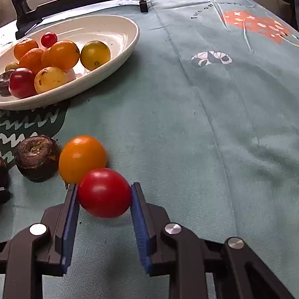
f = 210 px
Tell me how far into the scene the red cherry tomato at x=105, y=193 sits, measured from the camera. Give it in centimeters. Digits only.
10.7
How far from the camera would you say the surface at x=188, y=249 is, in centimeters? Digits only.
7.0
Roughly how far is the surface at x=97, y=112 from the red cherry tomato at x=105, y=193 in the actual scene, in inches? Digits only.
4.6
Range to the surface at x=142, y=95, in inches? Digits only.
8.5
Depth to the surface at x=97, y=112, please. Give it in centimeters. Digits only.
20.4
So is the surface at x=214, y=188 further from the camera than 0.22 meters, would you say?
no
